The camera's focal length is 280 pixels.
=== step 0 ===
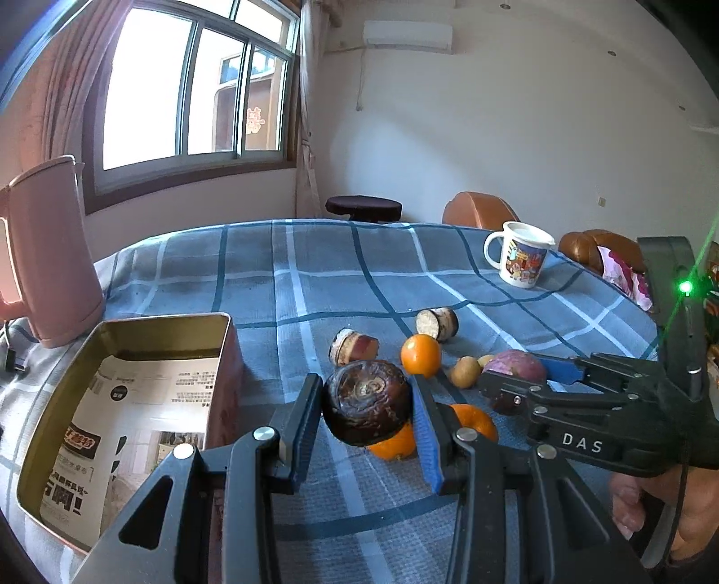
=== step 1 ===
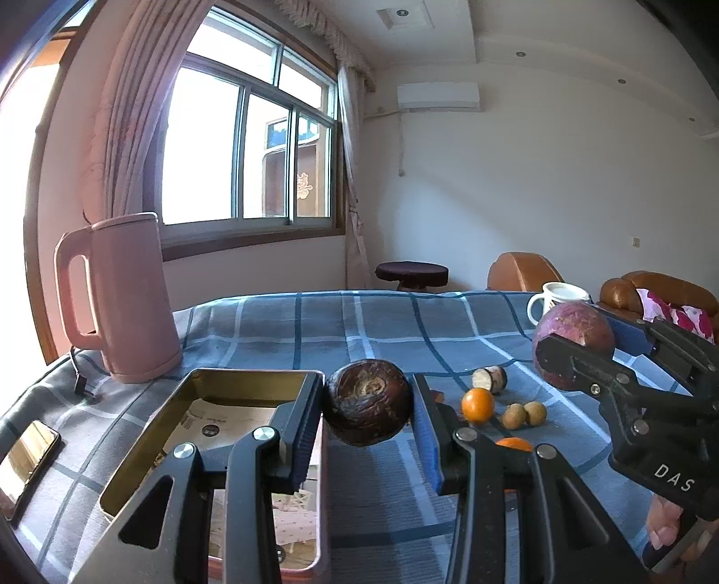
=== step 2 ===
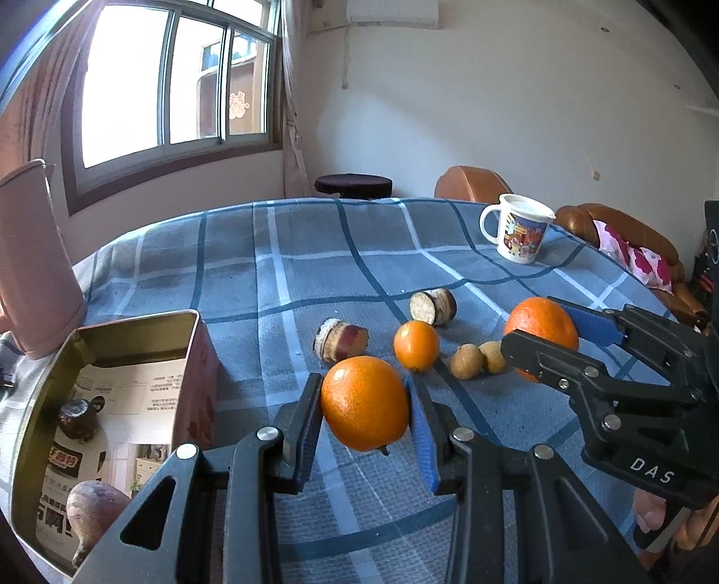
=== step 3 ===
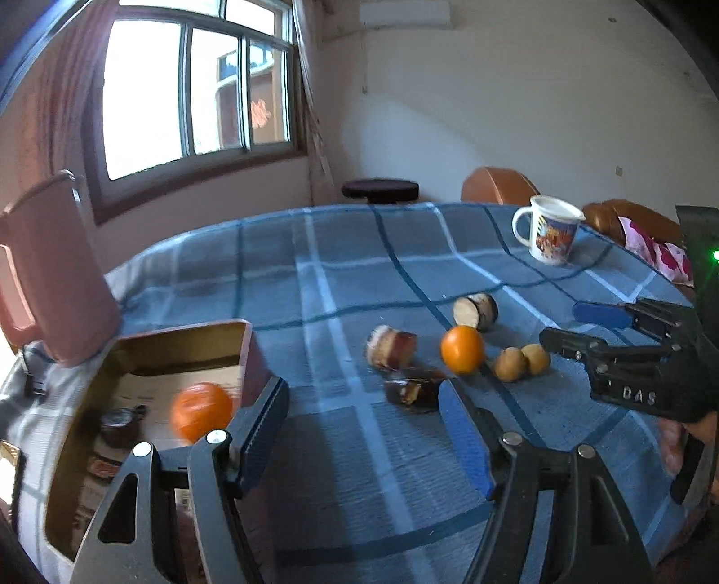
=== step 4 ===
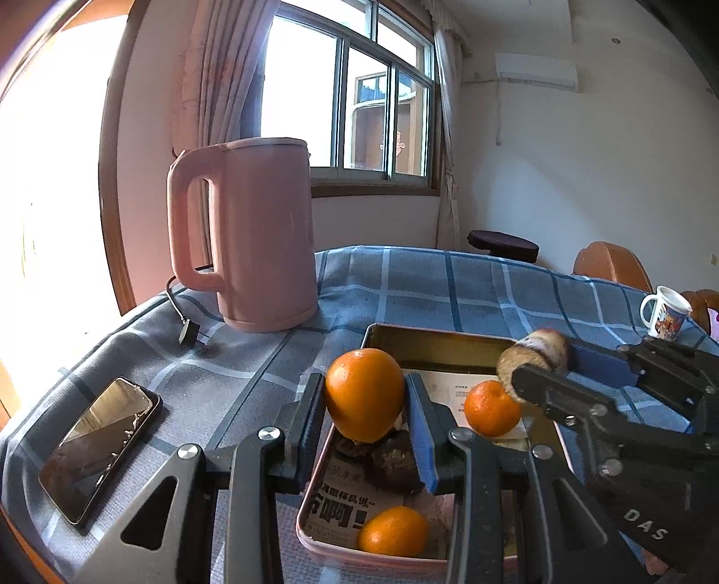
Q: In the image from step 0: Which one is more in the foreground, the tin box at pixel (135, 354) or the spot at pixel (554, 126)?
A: tin box at pixel (135, 354)
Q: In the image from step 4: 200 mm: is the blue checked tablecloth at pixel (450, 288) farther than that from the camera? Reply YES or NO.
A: YES
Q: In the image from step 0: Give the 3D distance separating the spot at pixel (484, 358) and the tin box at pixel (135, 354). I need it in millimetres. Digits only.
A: 336
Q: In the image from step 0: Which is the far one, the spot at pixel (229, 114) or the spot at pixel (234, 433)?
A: spot at pixel (229, 114)
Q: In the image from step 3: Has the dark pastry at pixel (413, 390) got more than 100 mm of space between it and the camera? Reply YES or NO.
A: YES
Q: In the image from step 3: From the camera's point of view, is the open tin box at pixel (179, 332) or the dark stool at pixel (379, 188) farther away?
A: dark stool
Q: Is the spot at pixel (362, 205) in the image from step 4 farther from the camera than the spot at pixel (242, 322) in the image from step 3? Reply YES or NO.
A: YES
